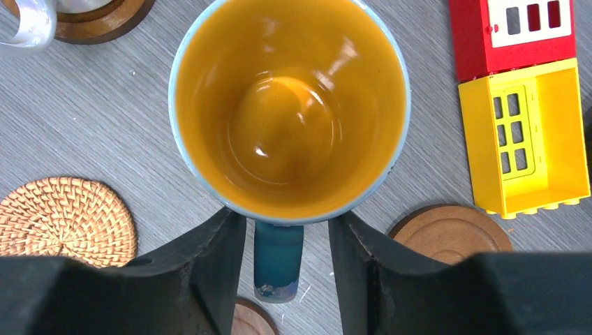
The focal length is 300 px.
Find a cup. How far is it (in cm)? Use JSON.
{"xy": [290, 97], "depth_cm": 13.6}
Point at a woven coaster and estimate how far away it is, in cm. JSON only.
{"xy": [64, 216], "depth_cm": 21.0}
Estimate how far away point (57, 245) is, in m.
0.209
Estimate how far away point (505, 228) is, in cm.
24.1
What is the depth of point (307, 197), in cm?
12.0
